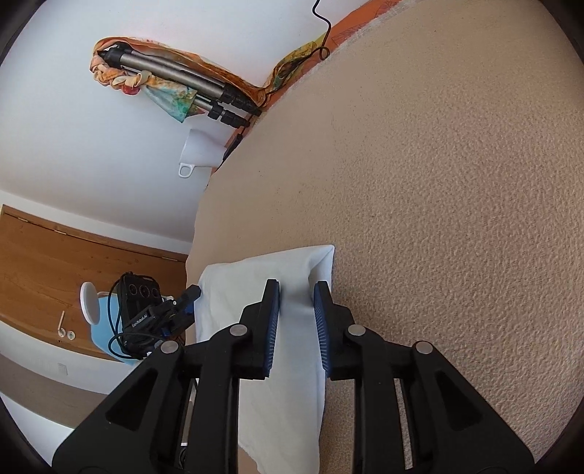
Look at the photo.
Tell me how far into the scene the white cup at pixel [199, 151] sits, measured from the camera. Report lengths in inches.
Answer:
17 in
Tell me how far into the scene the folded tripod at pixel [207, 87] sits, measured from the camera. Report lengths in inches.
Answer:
11 in
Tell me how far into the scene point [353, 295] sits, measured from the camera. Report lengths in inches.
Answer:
4 in
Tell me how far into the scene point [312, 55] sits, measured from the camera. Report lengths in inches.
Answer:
9 in
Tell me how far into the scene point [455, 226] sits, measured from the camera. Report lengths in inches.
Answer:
3 in
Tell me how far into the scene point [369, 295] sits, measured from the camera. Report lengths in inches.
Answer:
4 in
